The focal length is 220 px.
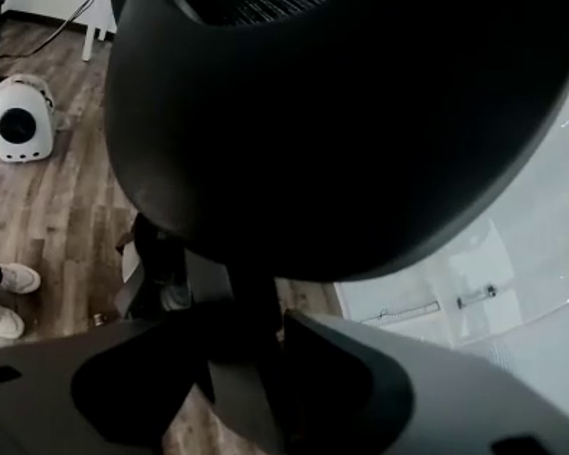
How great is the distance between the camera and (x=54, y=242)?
2.159 feet

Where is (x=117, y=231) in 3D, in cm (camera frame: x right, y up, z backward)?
(-82.7, -3.3, -90.0)

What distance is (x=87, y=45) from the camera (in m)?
0.934

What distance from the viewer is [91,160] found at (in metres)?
0.901

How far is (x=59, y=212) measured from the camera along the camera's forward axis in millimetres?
710

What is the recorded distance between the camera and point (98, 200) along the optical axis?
0.872 metres

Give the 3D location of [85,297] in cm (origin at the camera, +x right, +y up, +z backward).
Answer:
(-83.9, -32.7, -69.5)

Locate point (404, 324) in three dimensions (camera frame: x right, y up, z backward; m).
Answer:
(0.822, -0.664, -1.373)

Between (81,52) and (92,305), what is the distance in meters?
2.060

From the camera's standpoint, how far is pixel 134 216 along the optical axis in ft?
3.253

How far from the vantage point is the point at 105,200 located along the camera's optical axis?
2.956 feet

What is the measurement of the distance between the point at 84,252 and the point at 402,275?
76.77 inches

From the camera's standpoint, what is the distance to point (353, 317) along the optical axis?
1694 mm

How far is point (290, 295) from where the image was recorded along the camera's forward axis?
154.0 centimetres
